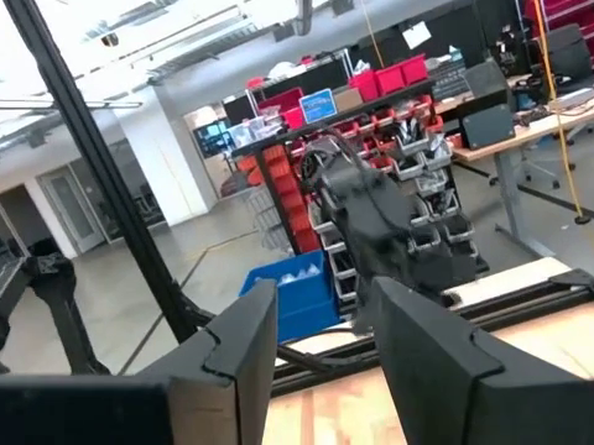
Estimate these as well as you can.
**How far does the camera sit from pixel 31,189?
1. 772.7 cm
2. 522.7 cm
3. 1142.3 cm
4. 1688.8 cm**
2

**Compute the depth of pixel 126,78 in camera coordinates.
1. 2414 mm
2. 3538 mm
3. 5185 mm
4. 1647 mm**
3

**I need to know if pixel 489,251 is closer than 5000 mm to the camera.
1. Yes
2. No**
1

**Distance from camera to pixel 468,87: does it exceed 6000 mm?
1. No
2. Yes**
1

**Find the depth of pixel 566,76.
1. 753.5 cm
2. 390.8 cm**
2

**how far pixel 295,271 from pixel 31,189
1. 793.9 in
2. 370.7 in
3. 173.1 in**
3

